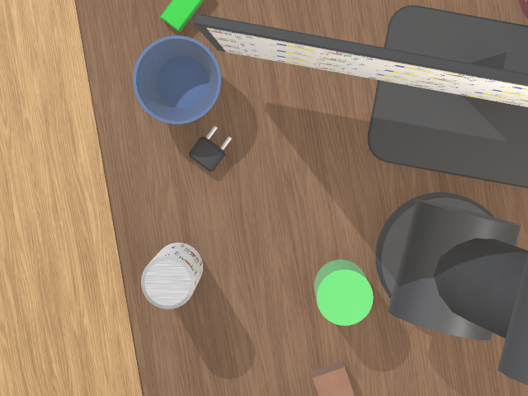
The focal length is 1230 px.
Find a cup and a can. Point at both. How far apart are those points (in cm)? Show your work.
Cup: pixel (176, 79), depth ≈ 131.5 cm
Can: pixel (172, 275), depth ≈ 119.8 cm
Difference across the image ≈ 20.3 cm
Depth difference = 131.5 − 119.8 = 11.7 cm
Distance = √(difference across the image² + depth difference²) = √(20.3² + 11.7²) = 23.4 cm
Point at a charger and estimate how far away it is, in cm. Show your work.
Position in the image: (208, 152)
Opposite edges: (199, 138), (223, 157)
Span in pixels = √((223 − 199)² + (157 − 138)²) = 31 px
True span ≈ 3.2 cm
Depth = focal length × true span / span in pixels = 1230 × 3.2 / 31 = 127.0 cm
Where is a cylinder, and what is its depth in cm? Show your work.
Position in the image: (343, 293)
Opposite edges: (318, 305), (367, 280)
Span in pixels = √((367 − 318)² + (305 − 280)²) = 55 px
True span ≈ 5.6 cm
Depth = focal length × true span / span in pixels = 1230 × 5.6 / 55 = 125.2 cm
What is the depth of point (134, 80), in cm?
123.9
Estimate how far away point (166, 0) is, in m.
1.314
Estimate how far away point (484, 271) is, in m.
1.097
